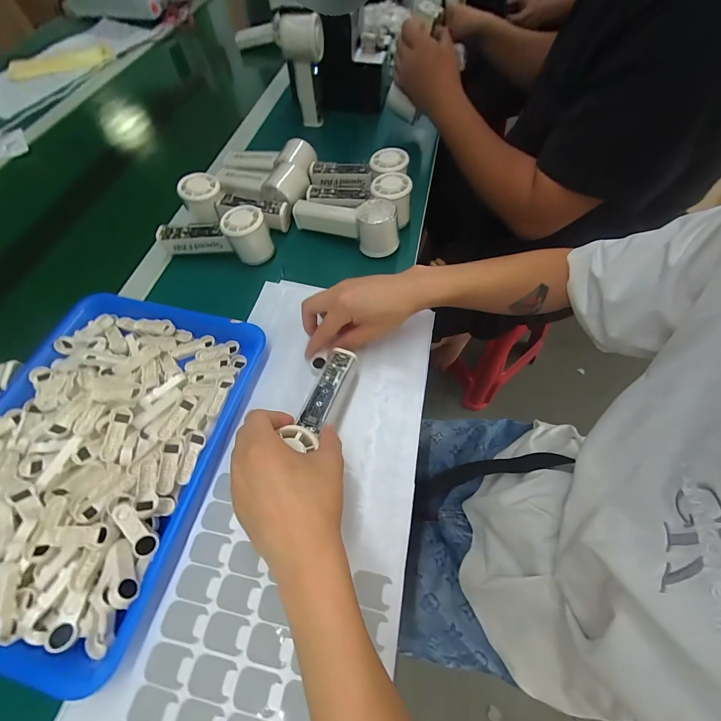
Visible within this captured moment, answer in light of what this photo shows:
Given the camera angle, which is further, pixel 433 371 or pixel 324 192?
pixel 433 371

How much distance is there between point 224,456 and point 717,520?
0.39 meters

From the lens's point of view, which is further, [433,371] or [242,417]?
[433,371]

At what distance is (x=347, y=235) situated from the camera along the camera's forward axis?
0.47 metres

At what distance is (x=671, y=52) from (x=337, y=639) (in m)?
0.58

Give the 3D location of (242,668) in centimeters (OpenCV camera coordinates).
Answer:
(-9.2, 24.1, 25.5)

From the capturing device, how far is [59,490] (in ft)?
0.99

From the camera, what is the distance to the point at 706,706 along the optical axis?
0.598 ft

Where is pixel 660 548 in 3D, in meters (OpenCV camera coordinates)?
(0.232, 0.145, 0.252)

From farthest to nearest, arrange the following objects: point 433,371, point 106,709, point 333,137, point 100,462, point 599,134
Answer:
point 433,371 > point 333,137 > point 599,134 > point 100,462 > point 106,709

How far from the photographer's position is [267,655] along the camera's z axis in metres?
0.26

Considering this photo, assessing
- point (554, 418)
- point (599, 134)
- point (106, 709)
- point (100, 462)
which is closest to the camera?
point (106, 709)

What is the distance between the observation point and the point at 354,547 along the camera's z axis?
29.2 centimetres

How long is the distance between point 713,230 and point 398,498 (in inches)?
13.16

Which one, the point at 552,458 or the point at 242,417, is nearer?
the point at 242,417

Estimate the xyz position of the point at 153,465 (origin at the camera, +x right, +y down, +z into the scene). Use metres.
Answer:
(-0.194, 0.099, 0.306)

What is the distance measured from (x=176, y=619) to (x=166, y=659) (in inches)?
1.01

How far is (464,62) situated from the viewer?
788mm

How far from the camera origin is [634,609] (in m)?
0.24

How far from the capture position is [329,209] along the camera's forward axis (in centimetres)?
46.0

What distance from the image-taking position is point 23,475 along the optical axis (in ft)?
0.97

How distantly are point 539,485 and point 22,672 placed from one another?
0.51 m

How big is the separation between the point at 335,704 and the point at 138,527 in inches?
8.21
